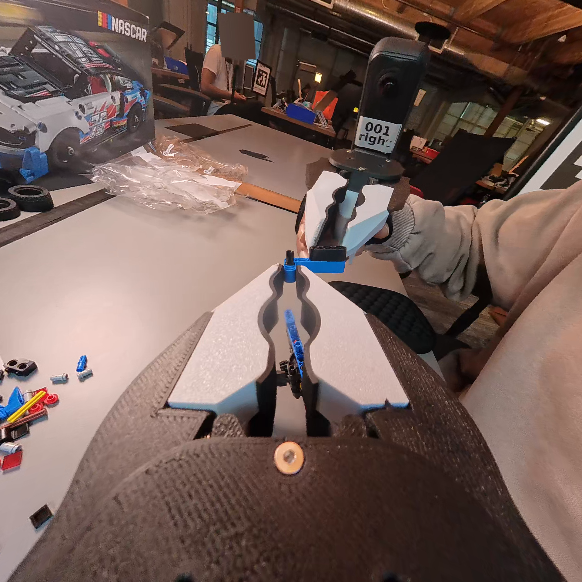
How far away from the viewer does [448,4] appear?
4546 mm

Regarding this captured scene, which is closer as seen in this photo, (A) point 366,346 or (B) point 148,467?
(B) point 148,467

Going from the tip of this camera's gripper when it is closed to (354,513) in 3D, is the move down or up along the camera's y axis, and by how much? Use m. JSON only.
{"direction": "down", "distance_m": 0.054}

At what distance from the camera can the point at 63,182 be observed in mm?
417

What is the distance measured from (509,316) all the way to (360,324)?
1.139 feet

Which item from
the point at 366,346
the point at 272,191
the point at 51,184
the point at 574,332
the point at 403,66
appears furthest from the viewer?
the point at 272,191

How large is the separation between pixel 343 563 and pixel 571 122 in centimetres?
81.5

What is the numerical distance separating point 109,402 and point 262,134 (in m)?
1.377

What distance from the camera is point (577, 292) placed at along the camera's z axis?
0.714ft

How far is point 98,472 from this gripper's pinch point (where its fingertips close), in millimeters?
121

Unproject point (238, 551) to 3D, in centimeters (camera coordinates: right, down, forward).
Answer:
(-0.8, 4.2, 3.9)

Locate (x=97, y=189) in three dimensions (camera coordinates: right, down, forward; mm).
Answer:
(-357, -188, 450)

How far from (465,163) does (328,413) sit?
133.2 centimetres

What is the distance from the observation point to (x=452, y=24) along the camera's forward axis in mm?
4661

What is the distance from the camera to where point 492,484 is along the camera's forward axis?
0.050 metres

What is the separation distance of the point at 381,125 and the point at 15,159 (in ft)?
1.617

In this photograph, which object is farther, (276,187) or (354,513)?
(276,187)

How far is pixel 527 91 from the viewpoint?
482.2 centimetres

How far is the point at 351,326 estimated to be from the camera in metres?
0.090

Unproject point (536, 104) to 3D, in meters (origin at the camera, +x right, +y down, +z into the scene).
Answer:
(4.845, -3.683, 4.828)

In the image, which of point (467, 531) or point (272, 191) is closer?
point (467, 531)

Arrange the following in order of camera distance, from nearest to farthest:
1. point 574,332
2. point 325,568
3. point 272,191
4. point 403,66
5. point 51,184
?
1. point 325,568
2. point 403,66
3. point 574,332
4. point 51,184
5. point 272,191

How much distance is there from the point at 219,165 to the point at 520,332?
0.633 meters

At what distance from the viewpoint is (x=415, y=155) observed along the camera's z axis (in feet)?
12.845

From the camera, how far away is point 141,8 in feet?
12.598

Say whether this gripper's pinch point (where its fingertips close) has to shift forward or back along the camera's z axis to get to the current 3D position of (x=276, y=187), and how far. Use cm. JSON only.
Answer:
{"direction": "forward", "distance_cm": 49.3}

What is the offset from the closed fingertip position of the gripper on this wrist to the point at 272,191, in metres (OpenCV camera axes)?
(-0.047, -0.235, 0.462)
